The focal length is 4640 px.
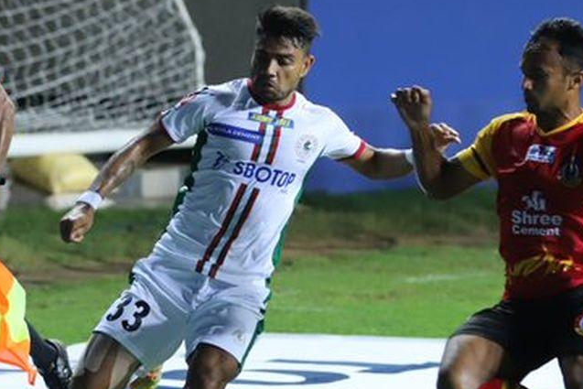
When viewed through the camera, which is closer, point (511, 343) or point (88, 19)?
point (511, 343)

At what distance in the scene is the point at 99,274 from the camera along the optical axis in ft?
107

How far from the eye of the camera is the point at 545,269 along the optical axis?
1428 cm

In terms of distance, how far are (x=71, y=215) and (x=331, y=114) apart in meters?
1.25

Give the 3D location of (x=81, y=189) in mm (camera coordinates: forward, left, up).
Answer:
(40176, 1815, 40)

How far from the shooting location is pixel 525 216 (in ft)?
46.9

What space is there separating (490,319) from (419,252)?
826 inches

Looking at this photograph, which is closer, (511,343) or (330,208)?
(511,343)

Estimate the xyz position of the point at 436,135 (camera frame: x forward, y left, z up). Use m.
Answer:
(14.86, -0.46, 0.19)

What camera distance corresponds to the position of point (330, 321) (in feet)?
88.6

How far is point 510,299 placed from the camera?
14559 millimetres

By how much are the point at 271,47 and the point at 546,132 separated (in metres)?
1.02

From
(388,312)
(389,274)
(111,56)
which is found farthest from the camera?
(111,56)

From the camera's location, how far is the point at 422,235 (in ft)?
125

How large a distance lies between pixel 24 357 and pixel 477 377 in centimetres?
325

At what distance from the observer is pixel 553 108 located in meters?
14.2

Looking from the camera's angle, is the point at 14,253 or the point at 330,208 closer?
the point at 14,253

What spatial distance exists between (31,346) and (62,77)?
20.7 m

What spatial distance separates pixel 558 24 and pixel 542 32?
0.19ft

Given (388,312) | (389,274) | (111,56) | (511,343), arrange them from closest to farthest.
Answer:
(511,343) < (388,312) < (389,274) < (111,56)

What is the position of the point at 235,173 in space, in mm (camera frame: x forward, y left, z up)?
(15157, 182, 69)

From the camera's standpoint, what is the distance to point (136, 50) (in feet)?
123

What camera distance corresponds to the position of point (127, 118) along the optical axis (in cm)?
3647
